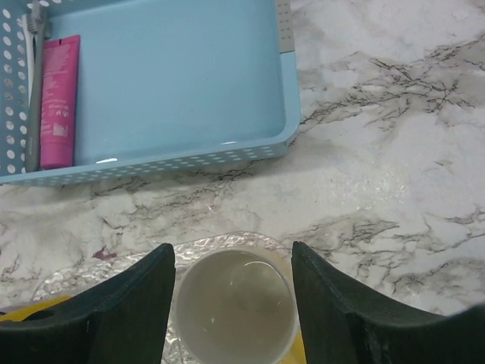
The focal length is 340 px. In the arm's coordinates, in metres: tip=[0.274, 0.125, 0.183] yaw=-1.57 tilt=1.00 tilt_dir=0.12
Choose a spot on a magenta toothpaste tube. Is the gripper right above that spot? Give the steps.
Magenta toothpaste tube: pixel (60, 81)
Going straight down, the gripper lands at: (275, 248)
Error right in the picture ≈ -0.216 m
Error up in the picture ≈ 0.175 m
Picture right, in the arm's axes = (cos(yaw), sin(yaw)) = (cos(-1.57), sin(-1.57)) = (0.001, -1.000)
Picture up, in the arm's axes = (-sin(yaw), cos(yaw)) = (1.000, 0.001)
Move = error right · picture right + error up · picture up = -0.216 · (0.001, -1.000) + 0.175 · (1.000, 0.001) = (0.175, 0.216) m
Target = tip + move = (0.274, 0.125) + (0.175, 0.216) = (0.449, 0.341) m
Length of the move = √(0.175² + 0.216²) = 0.278 m
Lined up (within 0.02 m)? 0.278 ≥ 0.02, so no
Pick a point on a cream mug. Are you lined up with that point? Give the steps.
Cream mug: pixel (236, 314)
Going straight down, the gripper lands at: (275, 248)
Error right in the picture ≈ -0.033 m
Error up in the picture ≈ -0.056 m
Picture right, in the arm's axes = (cos(yaw), sin(yaw)) = (cos(-1.57), sin(-1.57)) = (0.001, -1.000)
Picture up, in the arm's axes = (-sin(yaw), cos(yaw)) = (1.000, 0.001)
Move = error right · picture right + error up · picture up = -0.033 · (0.001, -1.000) + (-0.056) · (1.000, 0.001) = (-0.056, 0.033) m
Target = tip + move = (0.274, 0.125) + (-0.056, 0.033) = (0.218, 0.158) m
Length of the move = √((-0.056)² + 0.033²) = 0.065 m
Lined up (within 0.02 m)? 0.065 ≥ 0.02, so no
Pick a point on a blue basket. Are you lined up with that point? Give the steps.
Blue basket: pixel (189, 83)
Going straight down, the gripper lands at: (275, 248)
Error right in the picture ≈ -0.082 m
Error up in the picture ≈ 0.167 m
Picture right, in the arm's axes = (cos(yaw), sin(yaw)) = (cos(-1.57), sin(-1.57)) = (0.001, -1.000)
Picture up, in the arm's axes = (-sin(yaw), cos(yaw)) = (1.000, 0.001)
Move = error right · picture right + error up · picture up = -0.082 · (0.001, -1.000) + 0.167 · (1.000, 0.001) = (0.167, 0.082) m
Target = tip + move = (0.274, 0.125) + (0.167, 0.082) = (0.441, 0.207) m
Length of the move = √(0.167² + 0.082²) = 0.186 m
Lined up (within 0.02 m)? 0.186 ≥ 0.02, so no
